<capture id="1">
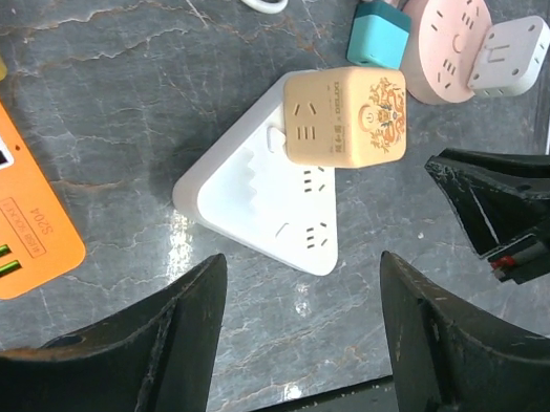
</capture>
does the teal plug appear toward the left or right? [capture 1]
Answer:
right
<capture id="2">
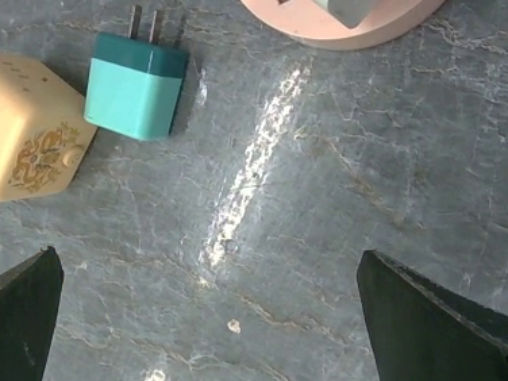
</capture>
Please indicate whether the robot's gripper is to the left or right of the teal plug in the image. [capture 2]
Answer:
right
